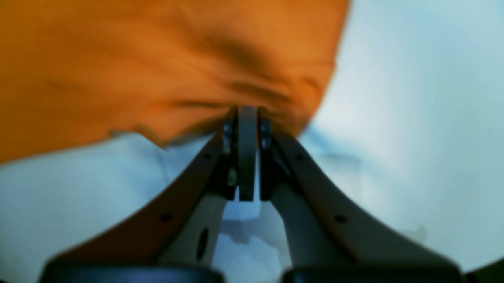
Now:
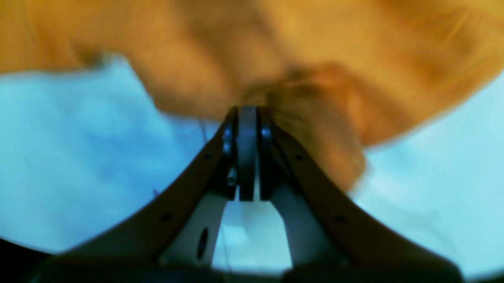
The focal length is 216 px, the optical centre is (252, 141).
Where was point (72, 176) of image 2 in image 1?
[87, 223]
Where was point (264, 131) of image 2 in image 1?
on the gripper
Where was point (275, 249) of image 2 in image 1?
[226, 264]
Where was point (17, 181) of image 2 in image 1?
[50, 233]
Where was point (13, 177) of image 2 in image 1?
[48, 230]
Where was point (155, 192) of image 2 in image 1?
hidden
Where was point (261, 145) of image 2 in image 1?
on the gripper
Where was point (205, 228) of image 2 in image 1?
on the gripper
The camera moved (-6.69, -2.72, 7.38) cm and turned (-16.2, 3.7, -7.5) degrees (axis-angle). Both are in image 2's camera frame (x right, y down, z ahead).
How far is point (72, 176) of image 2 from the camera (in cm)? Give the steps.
In image 1: (87, 223)
Lens distortion: small
Without the rotation = (87, 223) rotated by (16.2, -3.7, 7.5) degrees = (68, 138)
Disparity in y = 138 − 176 = -38 px
Pixels from centre = 138 − 141 = -3 px
Depth = (focal length × move down − pixels from centre × move ahead) ÷ disparity = (216 × (-2.72) − (-3) × 7.38) ÷ (-38) = (-587.52 − (-22.14)) ÷ (-38) = -565.38 ÷ (-38) = 14.9 cm
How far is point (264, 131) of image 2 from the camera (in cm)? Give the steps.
In image 1: it moves with the camera, so can't triangulate
Estimated depth ≈ 9.4 cm
